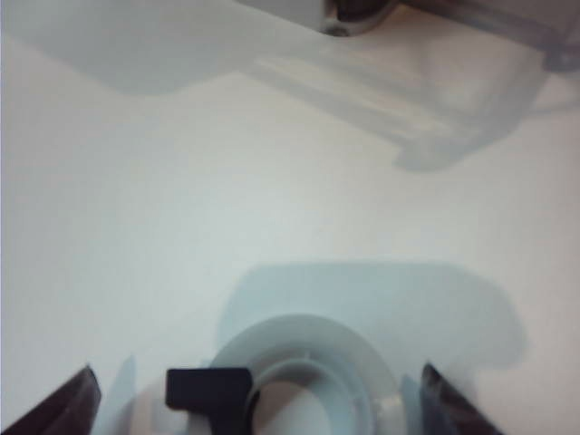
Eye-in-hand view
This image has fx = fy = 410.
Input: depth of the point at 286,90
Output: 16.6 centimeters
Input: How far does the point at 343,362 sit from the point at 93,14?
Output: 20.5 centimeters
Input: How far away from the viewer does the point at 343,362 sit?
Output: 10.6 centimeters
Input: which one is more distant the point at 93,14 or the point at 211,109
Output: The point at 93,14
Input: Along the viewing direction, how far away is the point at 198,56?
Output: 18.2 centimeters
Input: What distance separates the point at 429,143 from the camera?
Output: 14.6 centimeters
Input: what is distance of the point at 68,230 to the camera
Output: 14.2 centimeters
